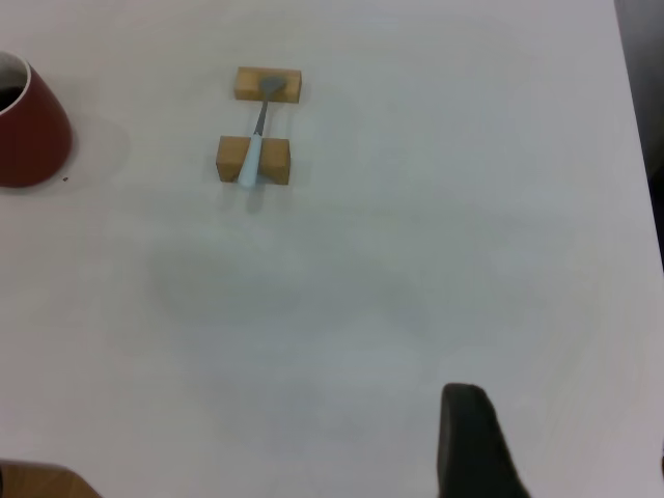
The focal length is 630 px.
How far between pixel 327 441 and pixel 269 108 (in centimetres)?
32.0

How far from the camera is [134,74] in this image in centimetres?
62.9

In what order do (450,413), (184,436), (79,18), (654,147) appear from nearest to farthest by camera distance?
(450,413)
(184,436)
(79,18)
(654,147)

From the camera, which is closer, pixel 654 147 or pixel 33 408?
pixel 33 408

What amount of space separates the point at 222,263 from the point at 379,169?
0.17 m

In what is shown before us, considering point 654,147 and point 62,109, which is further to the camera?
point 654,147

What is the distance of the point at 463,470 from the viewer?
3.67 inches

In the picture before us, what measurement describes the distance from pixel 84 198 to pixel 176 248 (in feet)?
0.33

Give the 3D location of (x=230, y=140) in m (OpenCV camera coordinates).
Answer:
(-0.084, -0.100, 0.554)

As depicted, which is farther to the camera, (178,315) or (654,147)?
(654,147)

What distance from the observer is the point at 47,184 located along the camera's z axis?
0.56 metres

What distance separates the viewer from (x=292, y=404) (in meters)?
0.47

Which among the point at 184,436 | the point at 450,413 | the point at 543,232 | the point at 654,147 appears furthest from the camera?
the point at 654,147

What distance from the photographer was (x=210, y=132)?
1.950ft

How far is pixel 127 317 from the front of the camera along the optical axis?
0.50 m

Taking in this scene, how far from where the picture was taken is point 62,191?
0.56 meters

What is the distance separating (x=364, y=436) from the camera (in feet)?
1.50

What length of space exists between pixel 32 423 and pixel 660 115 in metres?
0.96

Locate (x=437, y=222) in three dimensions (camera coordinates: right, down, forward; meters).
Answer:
(0.096, -0.028, 0.547)

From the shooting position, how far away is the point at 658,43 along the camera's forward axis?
2.917 feet

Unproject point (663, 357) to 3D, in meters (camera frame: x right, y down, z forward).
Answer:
(0.258, 0.079, 0.489)

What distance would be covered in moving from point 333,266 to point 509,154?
0.658 feet

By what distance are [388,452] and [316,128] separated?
0.30 meters
